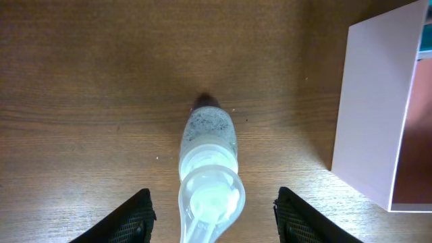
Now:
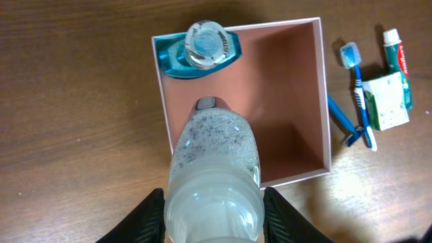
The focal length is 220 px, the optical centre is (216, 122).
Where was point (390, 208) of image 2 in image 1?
out of view
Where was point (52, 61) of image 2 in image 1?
[230, 13]
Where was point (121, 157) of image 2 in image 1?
[273, 139]
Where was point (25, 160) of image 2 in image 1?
[172, 121]
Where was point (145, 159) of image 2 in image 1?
[297, 146]
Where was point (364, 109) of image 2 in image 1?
out of view
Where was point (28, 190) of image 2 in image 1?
[166, 154]
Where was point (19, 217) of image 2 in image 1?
[149, 183]
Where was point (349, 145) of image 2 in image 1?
out of view
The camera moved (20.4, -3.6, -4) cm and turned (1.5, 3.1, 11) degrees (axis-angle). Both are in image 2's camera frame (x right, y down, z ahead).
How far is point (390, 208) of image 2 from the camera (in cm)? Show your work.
In image 1: out of view, so can't triangulate
Depth ~ 41.4 cm
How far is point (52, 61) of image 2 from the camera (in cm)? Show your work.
In image 1: (230, 13)
Lens distortion: small
With the camera's turn undone = (230, 13) rotated by (-1.5, -3.1, -11) degrees = (198, 20)
Disparity in x = 198 - 52 = 146 px
Pixels from centre = 198 - 216 = -18 px
Depth = (focal length * move right - pixels from centre * move ahead) / disparity = (220 * 20.4 - (-18) * (-4)) / 146 = (4488 - 72) / 146 = 4416 / 146 = 30.2 cm
